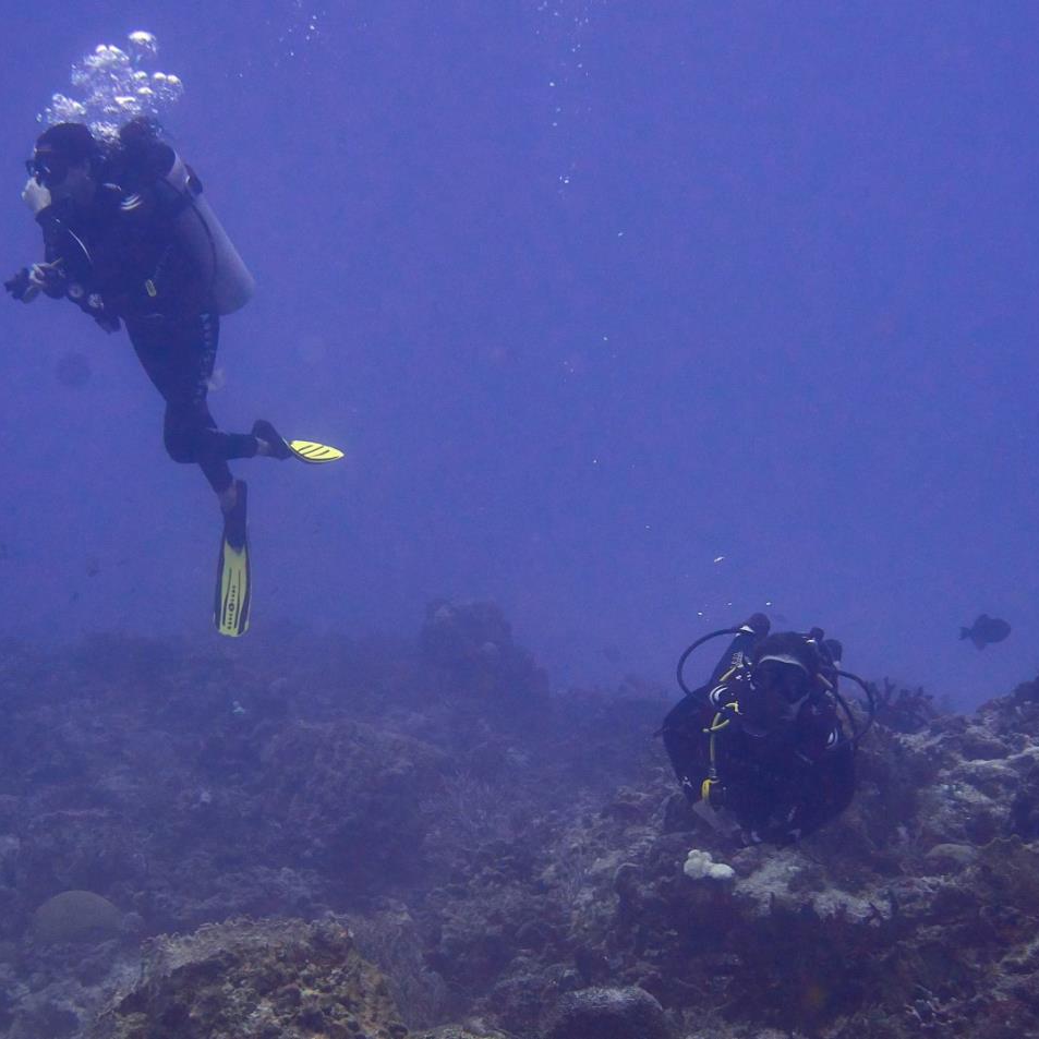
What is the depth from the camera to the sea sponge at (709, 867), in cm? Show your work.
Edge pixels: (682, 866), (735, 870)
Real size across the line of sight ~ 38.7 cm
Size in the image = sqrt((735 - 682)**2 + (870 - 866)**2) = 53 px
Focal length ~ 770 px
Depth = focal length * real size / size in the image = 770 * 38.7 / 53 = 562.2 cm
